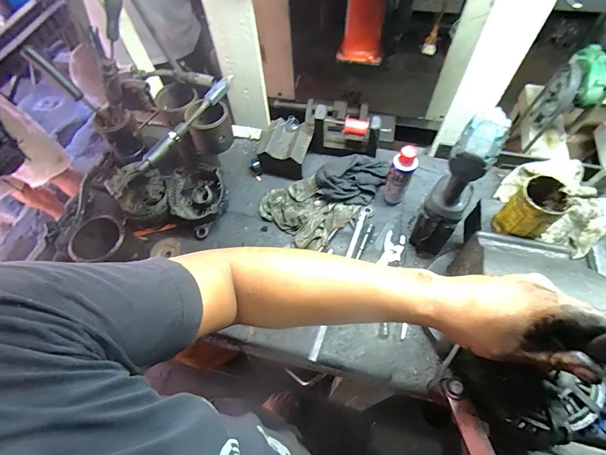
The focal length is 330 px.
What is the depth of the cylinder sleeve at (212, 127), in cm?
69.1
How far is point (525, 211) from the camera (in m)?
0.516
